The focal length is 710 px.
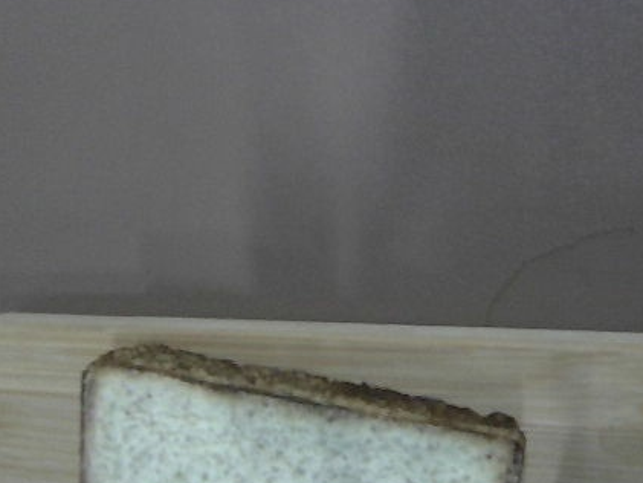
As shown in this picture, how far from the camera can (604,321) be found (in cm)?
17.1

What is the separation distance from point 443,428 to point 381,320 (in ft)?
0.132

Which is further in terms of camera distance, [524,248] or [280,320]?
[280,320]

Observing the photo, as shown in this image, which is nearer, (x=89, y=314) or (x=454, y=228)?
(x=454, y=228)

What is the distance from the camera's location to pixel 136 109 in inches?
8.35

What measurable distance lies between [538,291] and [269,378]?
0.233 feet

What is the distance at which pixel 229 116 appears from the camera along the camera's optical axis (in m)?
0.202

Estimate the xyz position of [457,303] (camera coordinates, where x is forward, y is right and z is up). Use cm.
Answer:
(18.4, 3.6, -1.6)

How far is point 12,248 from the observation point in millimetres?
233

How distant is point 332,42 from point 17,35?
10.3cm

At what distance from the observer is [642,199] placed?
0.540ft

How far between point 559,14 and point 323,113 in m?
0.067

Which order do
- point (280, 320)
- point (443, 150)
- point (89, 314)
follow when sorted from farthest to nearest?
point (89, 314) → point (280, 320) → point (443, 150)

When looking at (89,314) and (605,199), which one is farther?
(89,314)

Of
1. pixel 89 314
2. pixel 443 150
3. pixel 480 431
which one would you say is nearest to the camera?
pixel 480 431

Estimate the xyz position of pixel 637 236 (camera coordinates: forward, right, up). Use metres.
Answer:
(0.166, 0.077, 0.001)

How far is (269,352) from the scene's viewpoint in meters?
0.186

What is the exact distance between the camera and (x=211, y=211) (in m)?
0.207

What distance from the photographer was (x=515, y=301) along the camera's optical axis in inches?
7.01

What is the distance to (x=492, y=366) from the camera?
0.165 m

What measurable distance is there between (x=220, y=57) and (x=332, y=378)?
3.70 inches

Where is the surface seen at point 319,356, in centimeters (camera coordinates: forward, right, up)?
(18.1, 0.0, -2.9)
